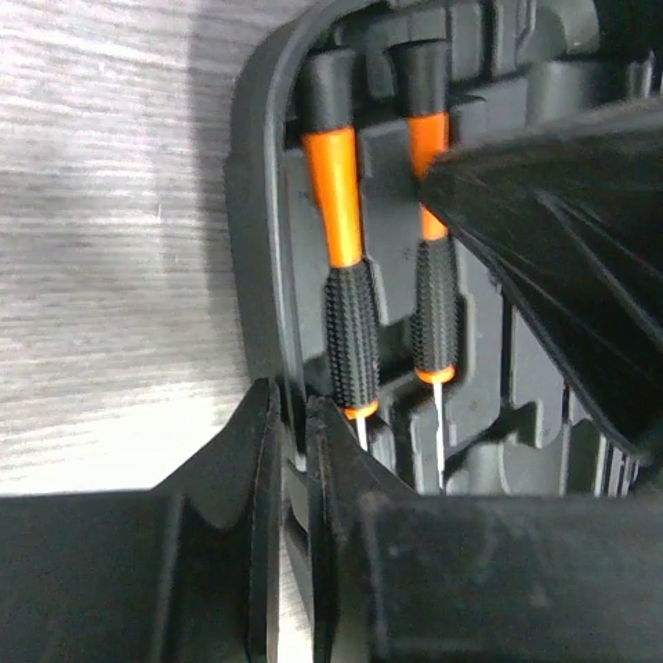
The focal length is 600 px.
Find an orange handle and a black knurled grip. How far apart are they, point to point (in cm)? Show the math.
Orange handle: at (330, 145), depth ≈ 13.0 cm
Black knurled grip: at (350, 310), depth ≈ 14.9 cm
Offset in the image plane ≈ 3.6 cm
Depth offset = 14.9 − 13.0 = 1.9 cm
Straight-line distance = √(offset in the image plane² + depth offset²) = √(3.6² + 1.9²) = 4.1 cm
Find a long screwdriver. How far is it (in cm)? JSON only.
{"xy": [326, 75], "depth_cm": 12.3}
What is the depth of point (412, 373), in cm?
17.7
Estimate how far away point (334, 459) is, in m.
0.098
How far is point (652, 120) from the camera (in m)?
0.092
